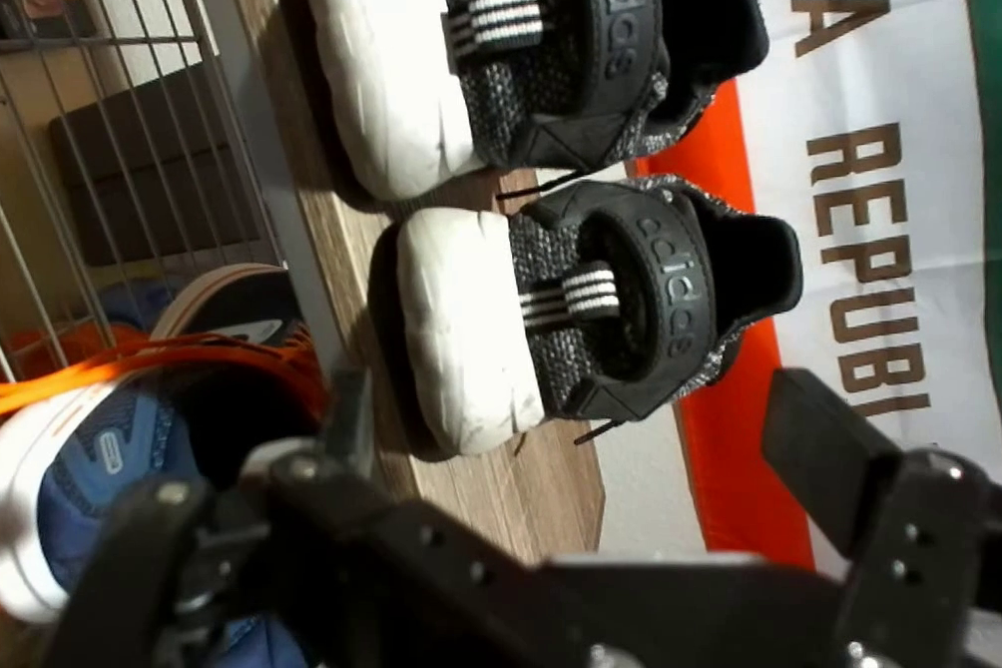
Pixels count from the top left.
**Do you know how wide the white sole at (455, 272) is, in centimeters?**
I'd say 3.4 cm.

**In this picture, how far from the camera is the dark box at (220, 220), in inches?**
It's 33.7 in away.

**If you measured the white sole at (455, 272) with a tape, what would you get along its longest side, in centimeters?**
Estimated 7.8 cm.

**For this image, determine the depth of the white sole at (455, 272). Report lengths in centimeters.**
Approximately 21.4 cm.

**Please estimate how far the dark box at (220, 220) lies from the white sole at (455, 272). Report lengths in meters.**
Roughly 0.695 m.

